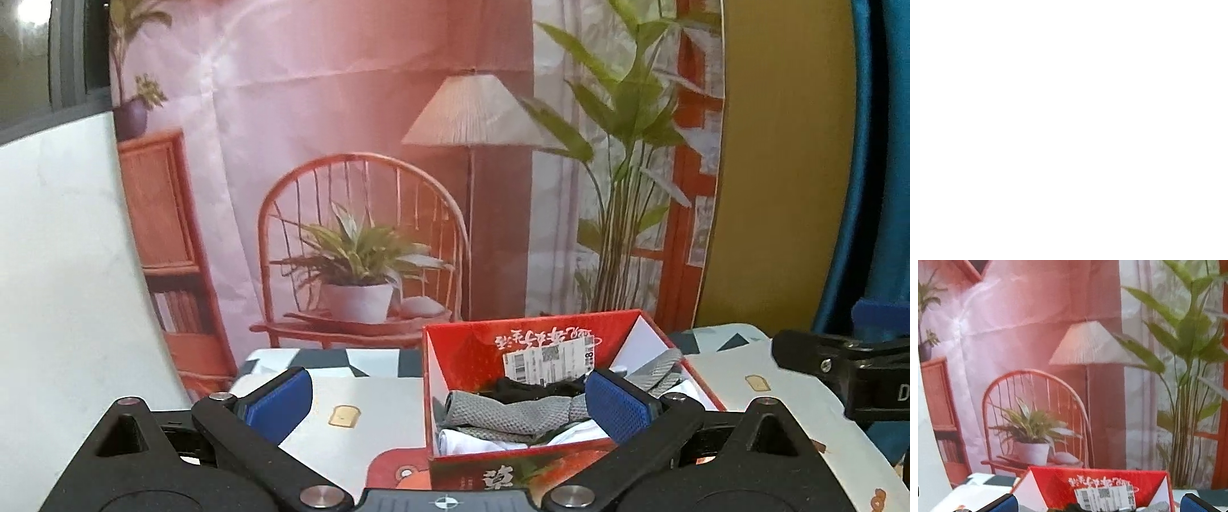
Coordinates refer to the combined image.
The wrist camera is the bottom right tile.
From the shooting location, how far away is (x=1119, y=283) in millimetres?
645

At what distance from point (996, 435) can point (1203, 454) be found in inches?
28.19

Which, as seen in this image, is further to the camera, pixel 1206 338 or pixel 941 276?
pixel 941 276

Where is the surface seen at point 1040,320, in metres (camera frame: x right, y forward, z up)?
(-0.100, 0.740, 0.201)

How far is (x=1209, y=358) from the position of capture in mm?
601

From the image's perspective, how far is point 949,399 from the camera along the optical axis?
0.925m

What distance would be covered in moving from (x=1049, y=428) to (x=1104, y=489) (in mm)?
356

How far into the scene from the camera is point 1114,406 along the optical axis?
72.4 centimetres

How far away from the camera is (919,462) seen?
43.39 inches

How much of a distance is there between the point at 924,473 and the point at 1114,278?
4.150 ft

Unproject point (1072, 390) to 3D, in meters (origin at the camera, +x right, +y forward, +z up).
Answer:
(-0.001, 0.754, -0.013)

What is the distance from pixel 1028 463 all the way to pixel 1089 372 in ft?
1.329

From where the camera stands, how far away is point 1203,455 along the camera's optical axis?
0.646 m

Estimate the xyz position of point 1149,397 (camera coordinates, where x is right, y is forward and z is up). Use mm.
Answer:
(214, 683, -28)

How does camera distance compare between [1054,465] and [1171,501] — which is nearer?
[1171,501]

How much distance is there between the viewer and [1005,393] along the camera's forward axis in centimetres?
83.4

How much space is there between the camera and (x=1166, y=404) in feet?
2.198

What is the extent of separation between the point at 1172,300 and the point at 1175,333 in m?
0.092

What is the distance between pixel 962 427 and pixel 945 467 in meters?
0.281

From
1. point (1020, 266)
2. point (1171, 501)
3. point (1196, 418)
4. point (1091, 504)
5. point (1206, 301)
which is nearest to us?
point (1171, 501)

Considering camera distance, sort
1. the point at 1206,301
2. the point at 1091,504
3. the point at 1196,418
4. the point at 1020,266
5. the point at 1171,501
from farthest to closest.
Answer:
the point at 1020,266 → the point at 1196,418 → the point at 1206,301 → the point at 1091,504 → the point at 1171,501

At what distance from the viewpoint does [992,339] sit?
808 millimetres
